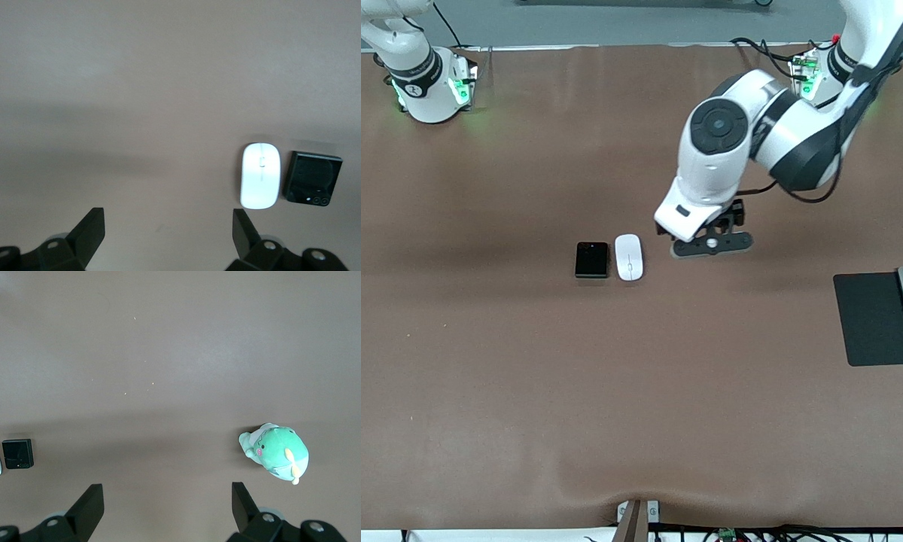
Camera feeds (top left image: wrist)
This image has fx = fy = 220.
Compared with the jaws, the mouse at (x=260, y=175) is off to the right.
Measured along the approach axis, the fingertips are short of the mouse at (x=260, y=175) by 16.9 centimetres.
